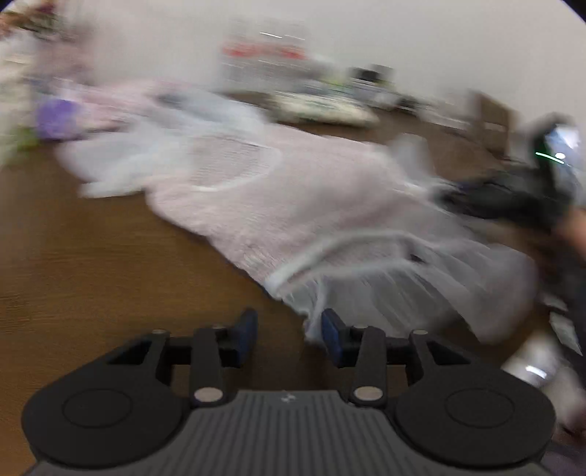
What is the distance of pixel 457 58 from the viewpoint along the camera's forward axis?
642 mm

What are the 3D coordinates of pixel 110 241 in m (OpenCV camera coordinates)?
(-0.161, -0.004, 0.210)

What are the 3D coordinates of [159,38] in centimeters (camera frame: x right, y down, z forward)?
(-32.8, -52.5, 48.5)

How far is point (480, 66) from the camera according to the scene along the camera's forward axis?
0.652 m

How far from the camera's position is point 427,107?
2.415 ft

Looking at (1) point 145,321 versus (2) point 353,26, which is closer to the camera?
(1) point 145,321

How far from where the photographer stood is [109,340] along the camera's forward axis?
0.476 ft

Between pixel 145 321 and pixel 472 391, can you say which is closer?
pixel 472 391

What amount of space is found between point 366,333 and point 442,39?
0.991m

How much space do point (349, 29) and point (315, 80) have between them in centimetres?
20.3

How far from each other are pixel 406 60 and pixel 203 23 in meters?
0.607

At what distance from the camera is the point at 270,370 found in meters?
0.150

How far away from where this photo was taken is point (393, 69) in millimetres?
680

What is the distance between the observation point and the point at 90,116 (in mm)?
371

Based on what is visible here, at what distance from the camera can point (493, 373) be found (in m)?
0.055

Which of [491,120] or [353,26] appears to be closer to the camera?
[353,26]
